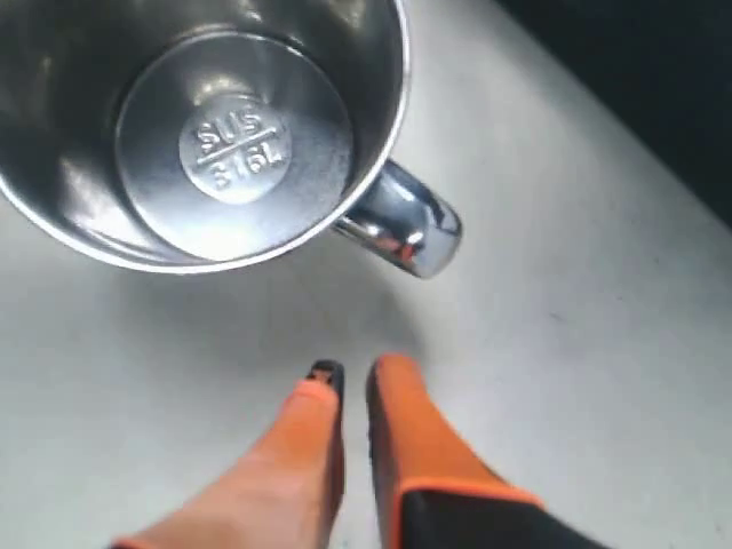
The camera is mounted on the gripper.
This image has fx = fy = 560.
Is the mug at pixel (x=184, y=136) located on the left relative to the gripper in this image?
Yes.
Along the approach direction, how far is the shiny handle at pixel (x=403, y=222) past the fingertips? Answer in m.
Estimated 0.014 metres.
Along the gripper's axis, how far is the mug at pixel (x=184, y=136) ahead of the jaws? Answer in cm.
Around 8.3 centimetres to go.
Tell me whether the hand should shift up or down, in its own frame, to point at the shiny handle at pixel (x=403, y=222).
You'd move up.
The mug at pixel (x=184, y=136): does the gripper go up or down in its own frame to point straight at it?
Go up.
